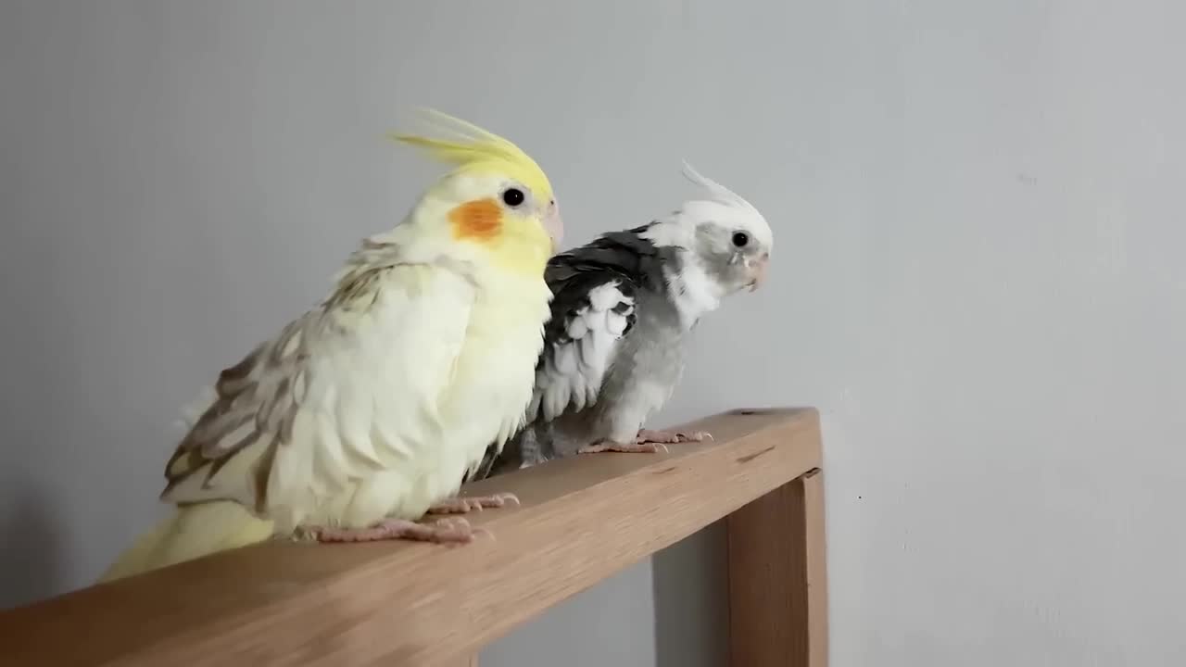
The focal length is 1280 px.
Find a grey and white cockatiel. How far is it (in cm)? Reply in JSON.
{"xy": [632, 326], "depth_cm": 48.0}
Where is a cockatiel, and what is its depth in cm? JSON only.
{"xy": [381, 376], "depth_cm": 34.1}
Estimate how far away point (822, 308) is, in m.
0.602
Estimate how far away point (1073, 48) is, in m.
0.565
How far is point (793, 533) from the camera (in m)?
0.567
